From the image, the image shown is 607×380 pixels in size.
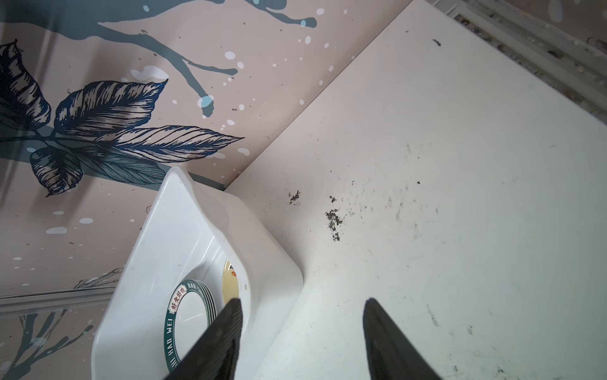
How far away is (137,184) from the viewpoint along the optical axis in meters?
0.460

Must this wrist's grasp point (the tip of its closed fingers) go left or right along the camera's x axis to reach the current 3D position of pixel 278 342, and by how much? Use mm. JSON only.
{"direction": "left", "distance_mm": 39}

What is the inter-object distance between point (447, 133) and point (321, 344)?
1.042 ft

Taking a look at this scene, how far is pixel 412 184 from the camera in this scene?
0.919 ft

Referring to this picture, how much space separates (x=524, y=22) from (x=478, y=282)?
30.5 centimetres

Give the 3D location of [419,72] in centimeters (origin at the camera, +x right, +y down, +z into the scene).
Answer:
(16.7, -15.2, 30.5)

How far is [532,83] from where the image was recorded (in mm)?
230

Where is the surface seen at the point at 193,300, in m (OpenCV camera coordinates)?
(-0.242, 0.235, 0.470)

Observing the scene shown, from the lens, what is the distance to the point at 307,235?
0.358m

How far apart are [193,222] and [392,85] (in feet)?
1.481

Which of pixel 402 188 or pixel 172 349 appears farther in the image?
pixel 172 349

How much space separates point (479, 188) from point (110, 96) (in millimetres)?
507

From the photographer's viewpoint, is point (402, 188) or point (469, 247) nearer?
point (469, 247)

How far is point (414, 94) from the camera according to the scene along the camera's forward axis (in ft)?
0.994

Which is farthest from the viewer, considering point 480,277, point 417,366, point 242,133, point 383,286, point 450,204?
point 242,133

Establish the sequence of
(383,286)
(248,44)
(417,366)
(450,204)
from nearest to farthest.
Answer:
(417,366) → (450,204) → (383,286) → (248,44)

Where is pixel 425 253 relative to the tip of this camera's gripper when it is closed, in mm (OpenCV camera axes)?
(148, 25, 162)

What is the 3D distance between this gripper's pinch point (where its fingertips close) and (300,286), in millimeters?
251

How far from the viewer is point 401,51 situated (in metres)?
0.328

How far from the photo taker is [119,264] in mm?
670

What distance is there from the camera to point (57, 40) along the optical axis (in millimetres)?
254

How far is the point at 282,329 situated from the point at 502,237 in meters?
0.321

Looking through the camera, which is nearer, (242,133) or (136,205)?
(242,133)

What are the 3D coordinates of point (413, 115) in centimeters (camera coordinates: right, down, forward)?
(15.5, -9.3, 29.8)

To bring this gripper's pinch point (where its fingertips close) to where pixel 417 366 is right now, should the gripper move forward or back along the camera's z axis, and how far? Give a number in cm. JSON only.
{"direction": "back", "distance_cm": 3.4}

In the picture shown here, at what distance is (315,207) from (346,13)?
292 millimetres

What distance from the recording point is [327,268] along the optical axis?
325mm
